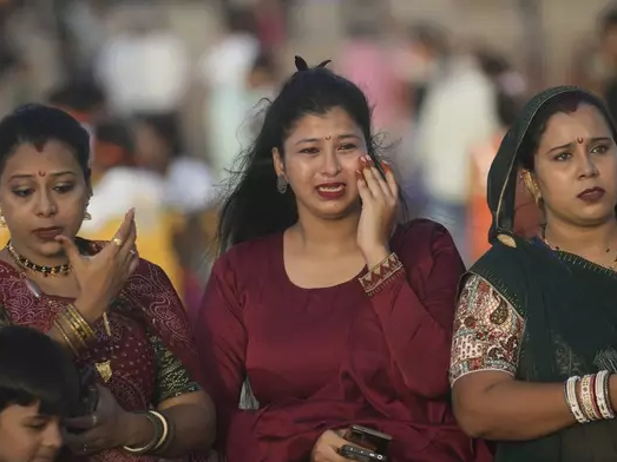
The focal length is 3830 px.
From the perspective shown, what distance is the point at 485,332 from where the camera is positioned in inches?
458

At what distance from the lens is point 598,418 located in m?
11.2

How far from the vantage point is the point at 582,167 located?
11663 mm

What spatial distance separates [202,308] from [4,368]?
2.36 m

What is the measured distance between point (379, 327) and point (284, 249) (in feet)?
2.60

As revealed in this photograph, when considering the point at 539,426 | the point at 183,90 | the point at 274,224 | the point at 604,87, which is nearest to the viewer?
the point at 539,426

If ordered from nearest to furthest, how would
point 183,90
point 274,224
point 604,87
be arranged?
point 274,224, point 604,87, point 183,90

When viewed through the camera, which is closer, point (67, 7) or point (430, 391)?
point (430, 391)

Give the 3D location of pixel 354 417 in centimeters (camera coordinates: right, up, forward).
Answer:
(15, -59, 1214)

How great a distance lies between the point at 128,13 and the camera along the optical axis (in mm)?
33407

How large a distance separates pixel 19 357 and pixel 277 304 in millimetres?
2077

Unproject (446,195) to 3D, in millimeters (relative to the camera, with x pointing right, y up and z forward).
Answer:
(998, 260, 27671)

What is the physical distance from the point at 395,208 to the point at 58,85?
1904 cm

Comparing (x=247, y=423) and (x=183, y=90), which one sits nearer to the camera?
(x=247, y=423)

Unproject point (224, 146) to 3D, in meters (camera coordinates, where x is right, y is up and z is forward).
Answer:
(-0.64, 0.64, 29.08)

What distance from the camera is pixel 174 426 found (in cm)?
1170

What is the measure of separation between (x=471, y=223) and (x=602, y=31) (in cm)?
171

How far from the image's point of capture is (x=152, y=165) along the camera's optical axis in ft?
82.8

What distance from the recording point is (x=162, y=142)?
2649cm

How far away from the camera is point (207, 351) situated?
12.6 metres

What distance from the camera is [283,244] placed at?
13.0m

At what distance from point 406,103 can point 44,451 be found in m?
19.9

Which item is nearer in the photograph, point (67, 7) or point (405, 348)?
point (405, 348)
